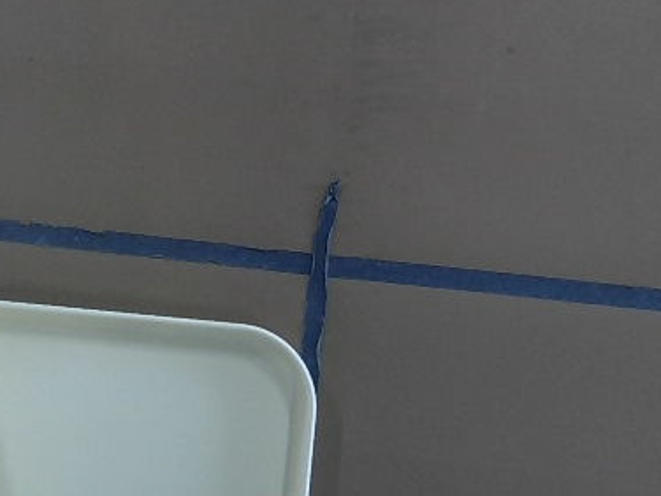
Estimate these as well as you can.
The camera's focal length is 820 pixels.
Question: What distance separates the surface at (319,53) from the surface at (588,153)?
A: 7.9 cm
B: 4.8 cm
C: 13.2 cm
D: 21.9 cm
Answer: C

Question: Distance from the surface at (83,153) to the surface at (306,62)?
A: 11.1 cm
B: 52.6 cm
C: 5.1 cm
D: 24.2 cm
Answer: A

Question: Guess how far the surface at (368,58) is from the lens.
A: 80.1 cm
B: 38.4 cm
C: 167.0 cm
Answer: B

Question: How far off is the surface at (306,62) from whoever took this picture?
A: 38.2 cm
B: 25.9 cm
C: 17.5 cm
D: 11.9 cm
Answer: A

